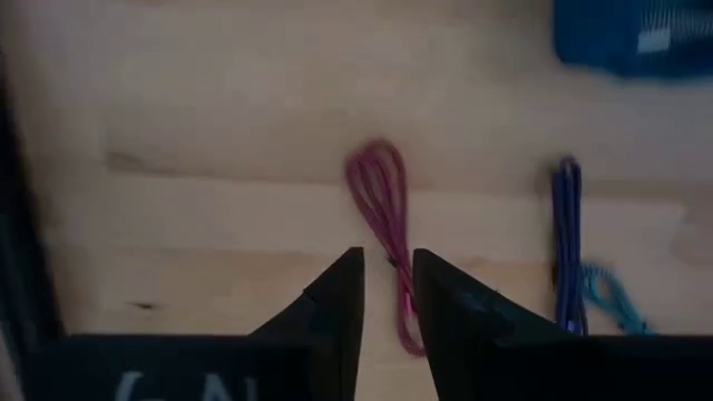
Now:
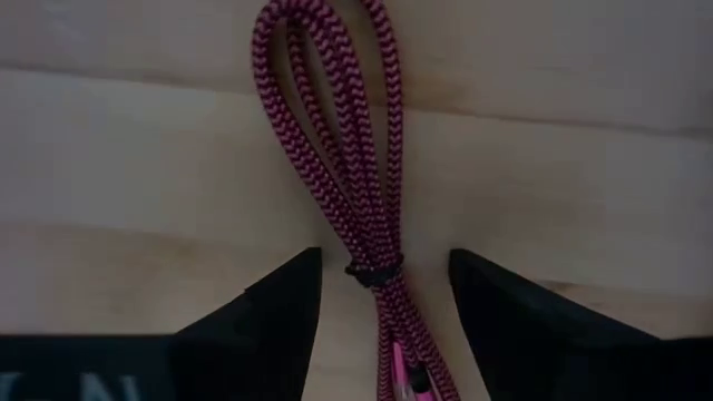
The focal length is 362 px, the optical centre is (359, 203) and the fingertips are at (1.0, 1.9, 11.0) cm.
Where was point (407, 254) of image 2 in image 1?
[409, 250]
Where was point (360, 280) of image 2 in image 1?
[392, 264]
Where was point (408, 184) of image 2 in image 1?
[410, 219]
